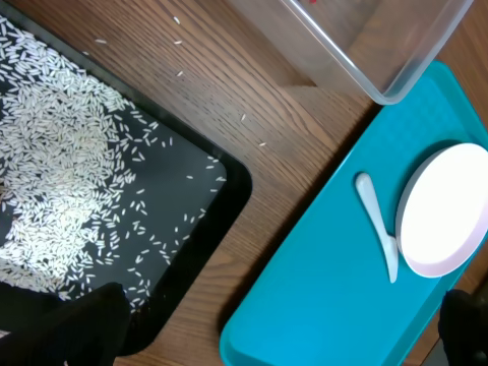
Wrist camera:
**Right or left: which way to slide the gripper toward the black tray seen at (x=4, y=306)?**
left

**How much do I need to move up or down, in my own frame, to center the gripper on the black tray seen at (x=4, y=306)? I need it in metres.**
0.111 down

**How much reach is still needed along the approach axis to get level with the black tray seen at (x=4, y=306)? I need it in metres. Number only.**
0.102

